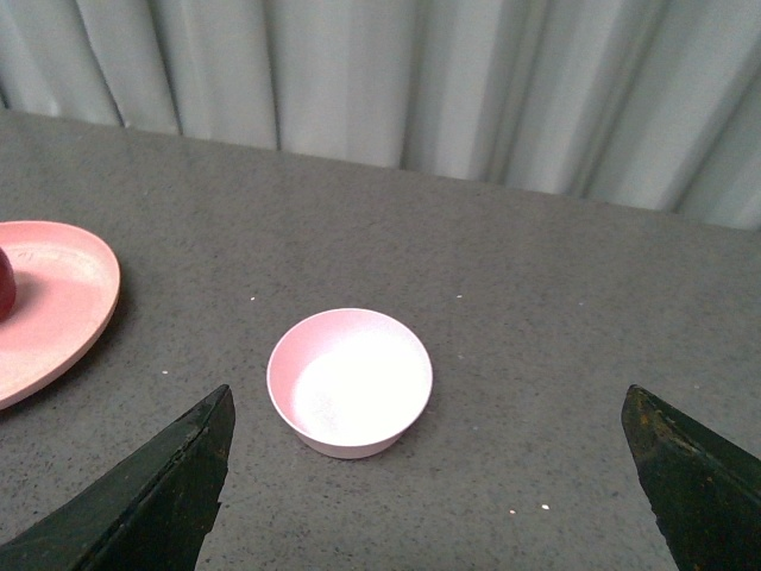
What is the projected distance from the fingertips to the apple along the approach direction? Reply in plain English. Something like 0.278 metres.
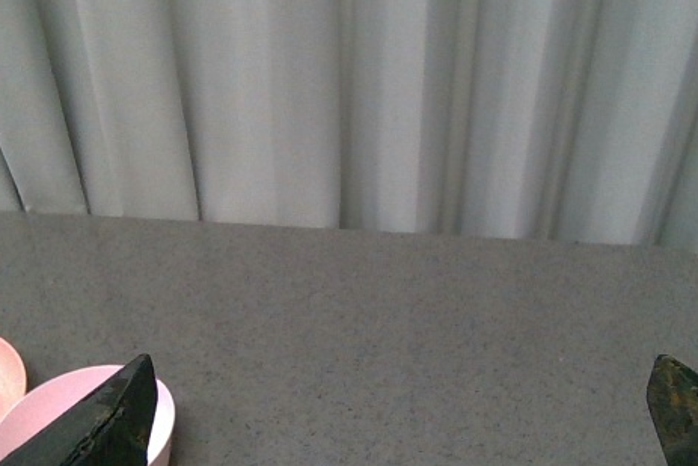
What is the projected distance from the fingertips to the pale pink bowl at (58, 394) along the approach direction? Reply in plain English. Something like 0.247 metres.
